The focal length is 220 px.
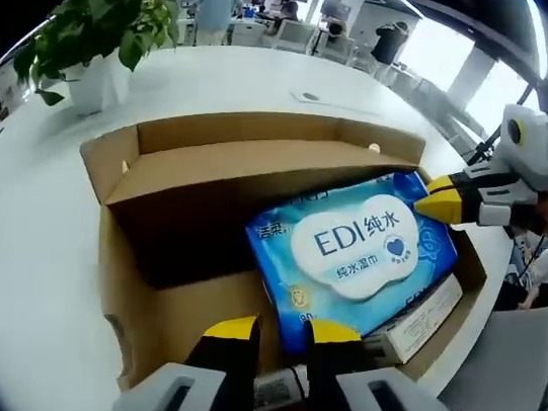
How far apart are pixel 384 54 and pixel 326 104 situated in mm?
3350

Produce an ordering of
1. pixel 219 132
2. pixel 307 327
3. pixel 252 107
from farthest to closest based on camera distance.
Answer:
pixel 252 107
pixel 219 132
pixel 307 327

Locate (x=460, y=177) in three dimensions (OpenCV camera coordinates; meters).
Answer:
(0.179, -0.031, 0.147)

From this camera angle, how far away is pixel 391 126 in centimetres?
49.5

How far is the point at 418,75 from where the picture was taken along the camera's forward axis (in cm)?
312.2

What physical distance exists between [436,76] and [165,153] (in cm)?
500.7

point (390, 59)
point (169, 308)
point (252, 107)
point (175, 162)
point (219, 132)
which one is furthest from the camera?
point (390, 59)

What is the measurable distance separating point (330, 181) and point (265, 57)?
728 mm

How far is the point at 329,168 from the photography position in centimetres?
15.3

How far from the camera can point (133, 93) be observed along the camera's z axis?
1.142 ft

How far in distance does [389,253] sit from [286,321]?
0.09 metres

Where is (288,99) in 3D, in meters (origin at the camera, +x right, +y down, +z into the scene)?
(0.028, -0.229, 0.421)

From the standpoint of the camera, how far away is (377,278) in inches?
5.09

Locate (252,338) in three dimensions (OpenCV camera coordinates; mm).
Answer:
(-11, 62, 85)

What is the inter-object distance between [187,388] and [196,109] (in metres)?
0.38

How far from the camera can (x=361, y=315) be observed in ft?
0.39

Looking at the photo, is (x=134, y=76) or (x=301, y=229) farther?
(x=134, y=76)

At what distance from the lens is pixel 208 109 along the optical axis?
335mm

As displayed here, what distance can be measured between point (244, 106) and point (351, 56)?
308.7 centimetres

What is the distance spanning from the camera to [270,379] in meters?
0.11

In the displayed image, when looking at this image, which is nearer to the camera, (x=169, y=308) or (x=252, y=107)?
(x=169, y=308)

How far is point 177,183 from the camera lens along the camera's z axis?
11.6cm

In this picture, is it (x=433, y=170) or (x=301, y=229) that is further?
(x=433, y=170)
